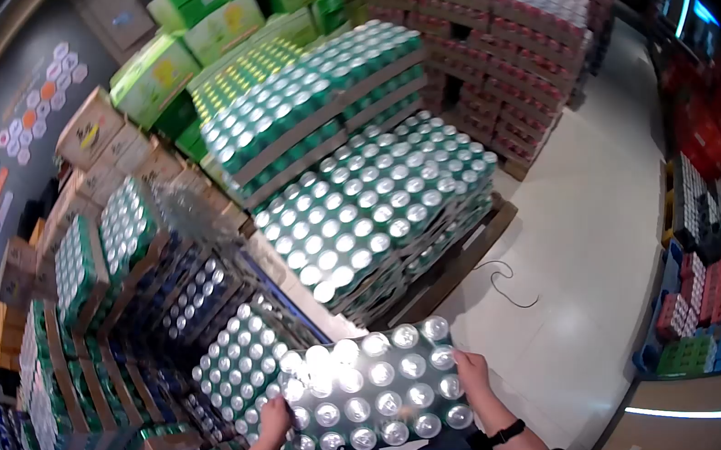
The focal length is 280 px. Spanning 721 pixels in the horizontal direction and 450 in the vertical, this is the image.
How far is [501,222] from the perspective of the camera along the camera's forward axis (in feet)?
4.734

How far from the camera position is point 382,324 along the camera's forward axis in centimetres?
126.3

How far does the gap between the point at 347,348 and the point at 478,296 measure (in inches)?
40.91

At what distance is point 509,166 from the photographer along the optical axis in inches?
61.72

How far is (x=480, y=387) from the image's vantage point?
414mm

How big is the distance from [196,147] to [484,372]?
156.5 cm

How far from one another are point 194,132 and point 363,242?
1.071 m

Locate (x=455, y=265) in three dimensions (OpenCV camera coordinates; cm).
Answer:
(48.7, 20.1, 137.5)

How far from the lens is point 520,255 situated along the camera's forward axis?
1.385m

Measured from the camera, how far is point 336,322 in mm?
1465

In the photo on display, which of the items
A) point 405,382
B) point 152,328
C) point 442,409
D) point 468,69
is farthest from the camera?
point 468,69

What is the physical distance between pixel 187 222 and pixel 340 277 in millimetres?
744

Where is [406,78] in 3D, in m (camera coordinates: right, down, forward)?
(0.168, -0.544, 0.935)

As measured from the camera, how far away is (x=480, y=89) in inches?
52.33

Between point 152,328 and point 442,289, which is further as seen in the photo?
point 442,289

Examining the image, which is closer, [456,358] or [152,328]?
[456,358]

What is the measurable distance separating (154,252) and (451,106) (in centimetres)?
174.1

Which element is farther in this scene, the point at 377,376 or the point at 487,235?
the point at 487,235

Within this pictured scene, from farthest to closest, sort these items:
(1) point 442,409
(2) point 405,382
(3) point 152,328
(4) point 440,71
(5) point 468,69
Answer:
1. (4) point 440,71
2. (5) point 468,69
3. (3) point 152,328
4. (2) point 405,382
5. (1) point 442,409

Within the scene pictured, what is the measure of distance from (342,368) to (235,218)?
1.211 metres

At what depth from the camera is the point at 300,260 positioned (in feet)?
2.542

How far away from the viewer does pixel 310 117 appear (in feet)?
2.572

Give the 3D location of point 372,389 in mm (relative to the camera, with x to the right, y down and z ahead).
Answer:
(26, 339, 512)
